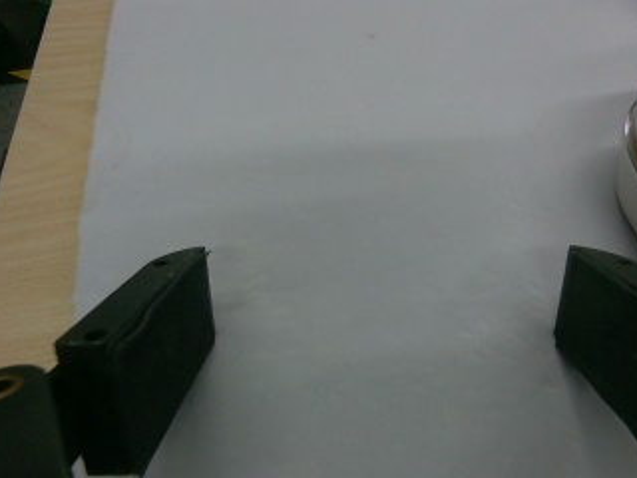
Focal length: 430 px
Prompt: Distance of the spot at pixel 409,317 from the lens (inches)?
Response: about 4.0 in

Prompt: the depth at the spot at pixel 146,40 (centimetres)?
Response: about 15.9 cm

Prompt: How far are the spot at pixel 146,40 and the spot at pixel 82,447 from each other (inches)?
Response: about 5.6 in

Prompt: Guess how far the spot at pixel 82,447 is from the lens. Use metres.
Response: about 0.065 m

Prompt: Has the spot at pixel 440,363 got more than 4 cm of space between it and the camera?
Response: yes

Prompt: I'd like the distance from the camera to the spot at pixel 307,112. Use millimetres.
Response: about 137 mm

